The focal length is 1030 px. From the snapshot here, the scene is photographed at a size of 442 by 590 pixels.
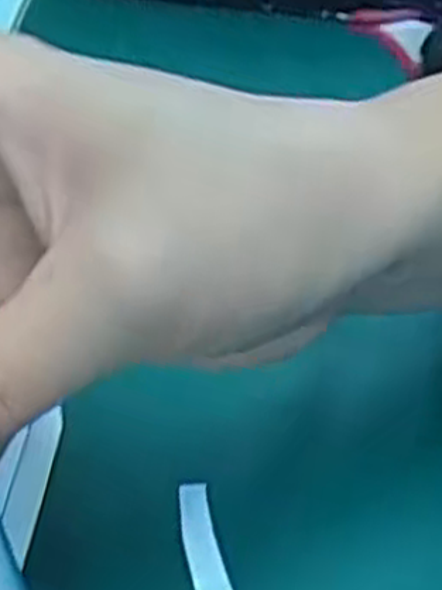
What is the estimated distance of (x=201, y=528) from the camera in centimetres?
24.4

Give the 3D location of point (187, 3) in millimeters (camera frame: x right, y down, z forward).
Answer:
(-13, -106, 393)

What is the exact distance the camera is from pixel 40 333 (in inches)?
6.48

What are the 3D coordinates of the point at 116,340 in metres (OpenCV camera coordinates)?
(-0.017, 0.008, 0.166)

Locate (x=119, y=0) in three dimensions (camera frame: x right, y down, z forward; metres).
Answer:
(-0.038, -0.108, 0.395)

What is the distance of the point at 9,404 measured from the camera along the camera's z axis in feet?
0.54

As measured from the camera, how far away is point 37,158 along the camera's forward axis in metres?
0.18

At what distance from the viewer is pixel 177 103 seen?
18.3cm

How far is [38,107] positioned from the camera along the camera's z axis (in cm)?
17.7

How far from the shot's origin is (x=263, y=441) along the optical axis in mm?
273

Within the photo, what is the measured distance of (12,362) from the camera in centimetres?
16.4

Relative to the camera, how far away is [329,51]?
0.40m
